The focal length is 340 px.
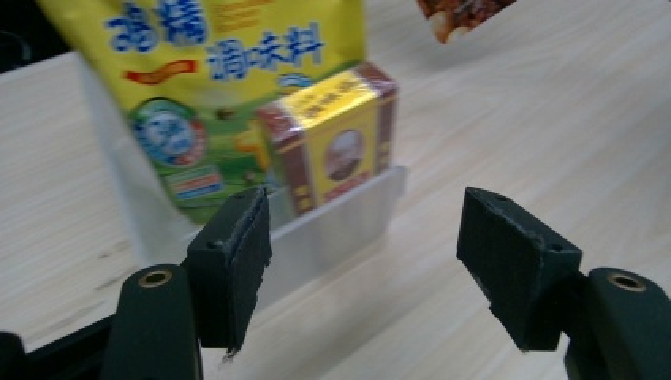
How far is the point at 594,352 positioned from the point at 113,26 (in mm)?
213

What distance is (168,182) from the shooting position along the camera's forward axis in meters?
0.22

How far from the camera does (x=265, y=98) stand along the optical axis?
0.614 ft

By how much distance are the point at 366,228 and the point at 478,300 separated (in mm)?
85

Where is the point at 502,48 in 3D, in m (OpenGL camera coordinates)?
(0.190, 0.161, -0.388)

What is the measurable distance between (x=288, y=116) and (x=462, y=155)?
0.20m

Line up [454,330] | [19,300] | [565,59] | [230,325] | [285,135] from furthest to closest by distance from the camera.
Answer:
[565,59] → [19,300] → [454,330] → [285,135] → [230,325]

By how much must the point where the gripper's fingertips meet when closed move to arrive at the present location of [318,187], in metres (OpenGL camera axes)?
(-0.018, 0.009, -0.056)

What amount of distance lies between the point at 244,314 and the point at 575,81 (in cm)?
40.4

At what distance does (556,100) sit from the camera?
0.33m

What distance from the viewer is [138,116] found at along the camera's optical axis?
189 mm

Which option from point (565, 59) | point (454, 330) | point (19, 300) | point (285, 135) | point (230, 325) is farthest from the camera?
point (565, 59)

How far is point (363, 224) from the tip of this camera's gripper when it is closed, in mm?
93

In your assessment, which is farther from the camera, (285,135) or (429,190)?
(429,190)

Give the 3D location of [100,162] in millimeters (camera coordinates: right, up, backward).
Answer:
(-210, 25, -304)

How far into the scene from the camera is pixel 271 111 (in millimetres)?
143

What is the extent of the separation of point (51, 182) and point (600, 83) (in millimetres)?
524

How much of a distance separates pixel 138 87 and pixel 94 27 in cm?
3.1

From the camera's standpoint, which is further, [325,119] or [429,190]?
[429,190]

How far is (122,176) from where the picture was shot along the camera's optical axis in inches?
7.10

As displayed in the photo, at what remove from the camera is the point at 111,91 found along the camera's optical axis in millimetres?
179

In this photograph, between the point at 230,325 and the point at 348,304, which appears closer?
the point at 230,325

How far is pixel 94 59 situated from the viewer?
0.17m

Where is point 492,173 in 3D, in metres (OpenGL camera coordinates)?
(0.128, 0.014, -0.280)

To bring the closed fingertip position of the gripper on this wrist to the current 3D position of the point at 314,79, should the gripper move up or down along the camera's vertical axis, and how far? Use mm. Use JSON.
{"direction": "up", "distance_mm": 67}

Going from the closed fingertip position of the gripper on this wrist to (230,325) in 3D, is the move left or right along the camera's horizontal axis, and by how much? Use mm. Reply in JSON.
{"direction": "left", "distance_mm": 31}

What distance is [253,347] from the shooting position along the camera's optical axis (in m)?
0.21
